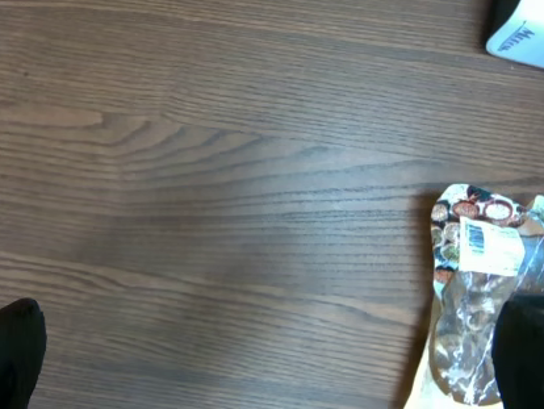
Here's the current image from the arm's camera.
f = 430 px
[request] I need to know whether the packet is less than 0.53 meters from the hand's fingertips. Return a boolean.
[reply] True
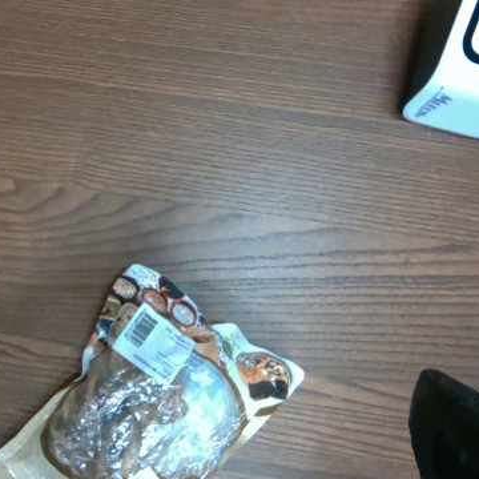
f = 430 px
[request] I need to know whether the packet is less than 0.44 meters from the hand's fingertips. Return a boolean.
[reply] True
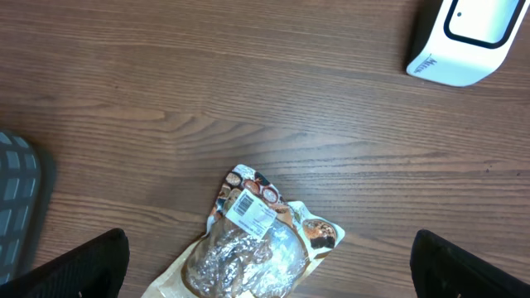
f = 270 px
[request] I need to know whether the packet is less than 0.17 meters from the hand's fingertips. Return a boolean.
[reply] False
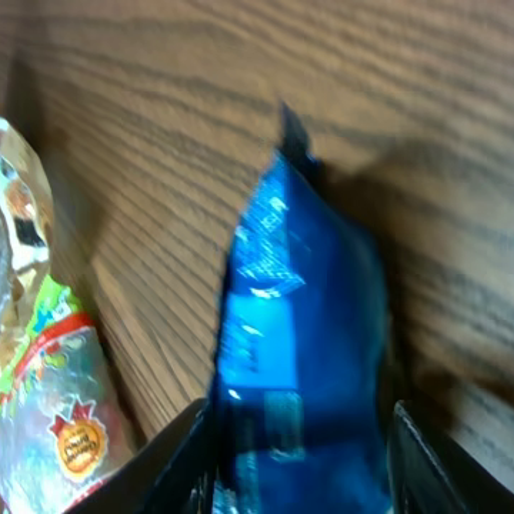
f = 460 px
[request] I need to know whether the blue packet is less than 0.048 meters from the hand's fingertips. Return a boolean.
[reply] True
